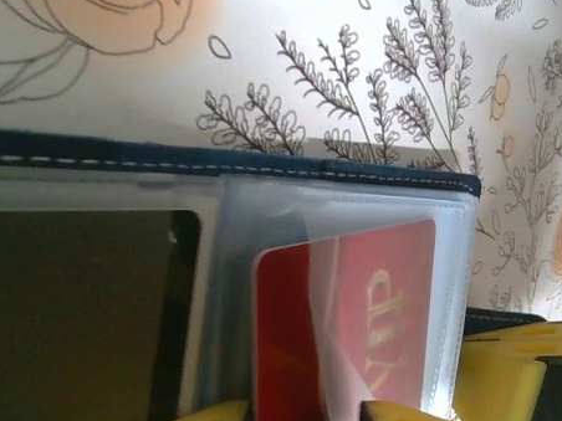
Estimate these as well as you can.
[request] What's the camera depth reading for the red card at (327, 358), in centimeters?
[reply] 8.9
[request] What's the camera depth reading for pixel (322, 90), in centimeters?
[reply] 9.9
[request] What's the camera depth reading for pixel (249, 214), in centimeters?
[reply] 8.5
